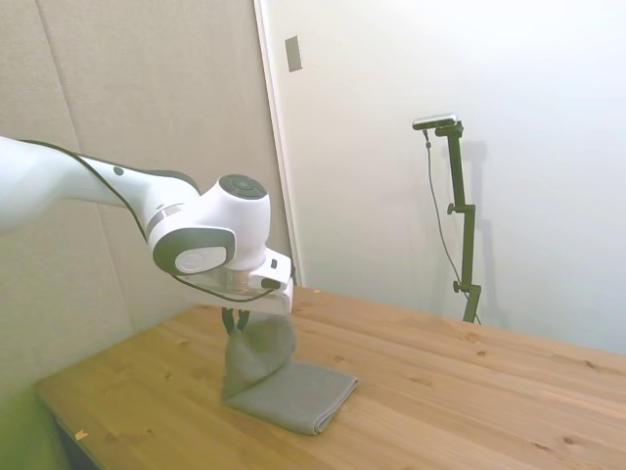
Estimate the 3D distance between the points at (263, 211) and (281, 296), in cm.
17.9
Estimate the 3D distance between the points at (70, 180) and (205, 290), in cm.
27.4
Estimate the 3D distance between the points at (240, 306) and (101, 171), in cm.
31.5
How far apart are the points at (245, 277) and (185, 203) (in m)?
0.150
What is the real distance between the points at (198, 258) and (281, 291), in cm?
17.4
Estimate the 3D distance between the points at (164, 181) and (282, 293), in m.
0.259
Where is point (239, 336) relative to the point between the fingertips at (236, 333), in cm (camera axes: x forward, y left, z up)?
-1.1, -0.8, -0.3
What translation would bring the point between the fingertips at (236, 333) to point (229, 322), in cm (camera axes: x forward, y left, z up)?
-3.6, 0.6, 2.9
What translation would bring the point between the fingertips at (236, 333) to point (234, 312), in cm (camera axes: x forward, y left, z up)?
-5.3, -0.7, 5.2
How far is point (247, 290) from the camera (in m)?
0.665
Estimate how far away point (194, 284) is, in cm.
65.7
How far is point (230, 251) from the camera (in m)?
0.547
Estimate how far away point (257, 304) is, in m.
0.682
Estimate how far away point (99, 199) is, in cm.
53.3
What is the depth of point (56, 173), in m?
0.431
